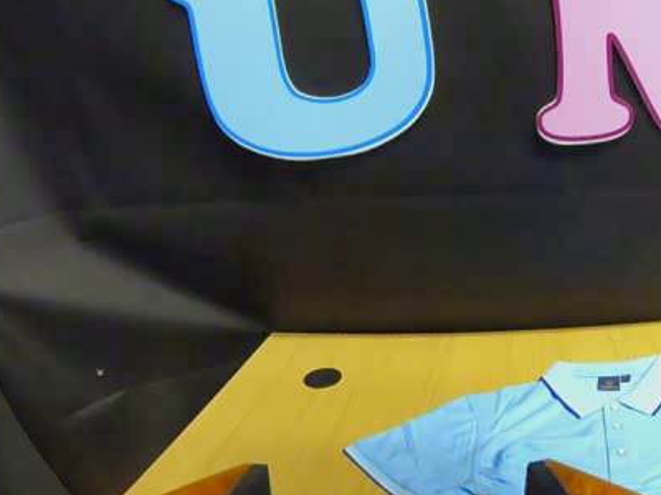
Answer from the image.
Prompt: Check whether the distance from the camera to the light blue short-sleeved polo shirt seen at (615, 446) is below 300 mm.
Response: no

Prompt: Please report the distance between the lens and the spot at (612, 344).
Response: 638 mm

